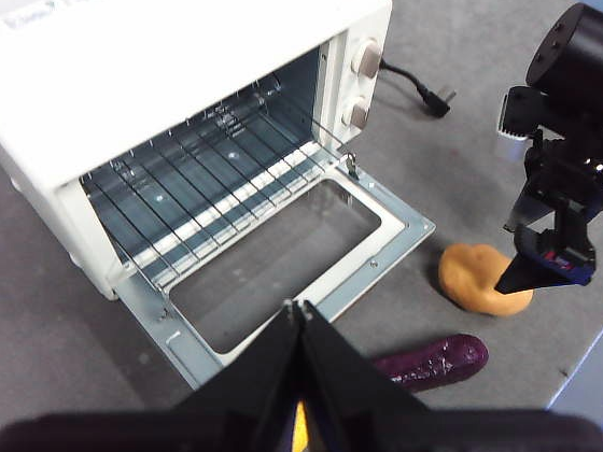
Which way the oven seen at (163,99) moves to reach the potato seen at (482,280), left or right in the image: right.
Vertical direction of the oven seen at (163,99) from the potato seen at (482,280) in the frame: up
